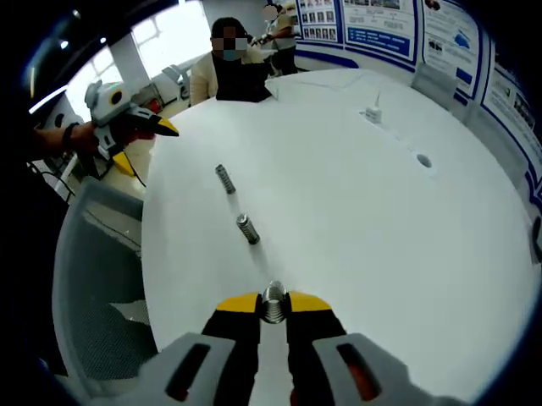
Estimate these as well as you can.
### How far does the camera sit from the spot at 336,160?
The spot at 336,160 sits about 302 mm away.

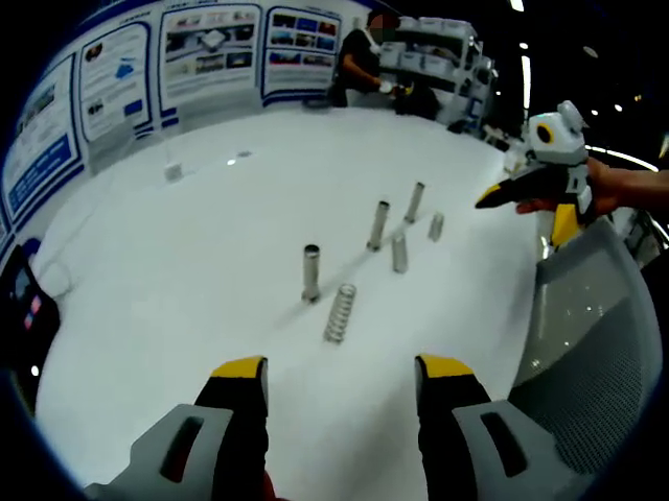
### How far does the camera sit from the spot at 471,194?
The spot at 471,194 sits about 406 mm away.

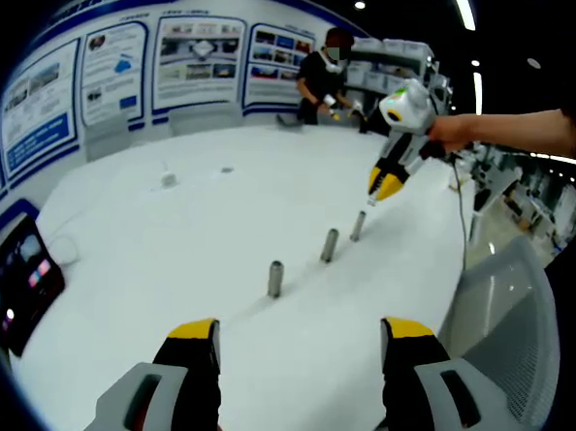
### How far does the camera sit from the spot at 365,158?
The spot at 365,158 sits about 835 mm away.

